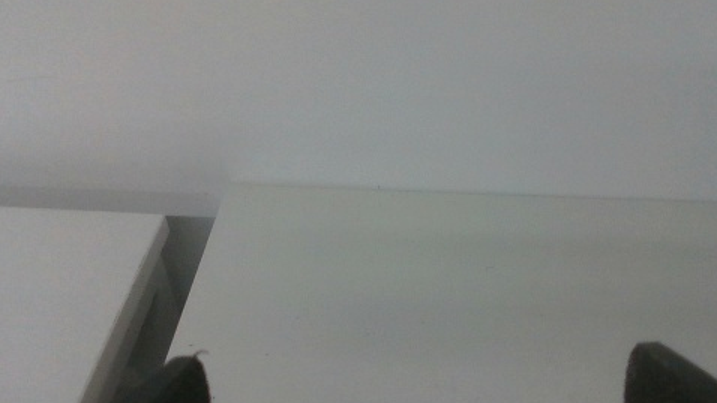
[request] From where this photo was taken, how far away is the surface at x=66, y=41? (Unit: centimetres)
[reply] about 68.3 cm
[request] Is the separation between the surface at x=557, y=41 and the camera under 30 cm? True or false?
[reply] false
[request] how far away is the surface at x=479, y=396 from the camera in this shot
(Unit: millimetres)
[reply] about 558 mm
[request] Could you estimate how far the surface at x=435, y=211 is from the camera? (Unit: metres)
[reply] about 0.735 m
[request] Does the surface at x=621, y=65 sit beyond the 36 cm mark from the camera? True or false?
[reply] true
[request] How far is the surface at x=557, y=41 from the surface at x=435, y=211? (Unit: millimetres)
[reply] about 218 mm
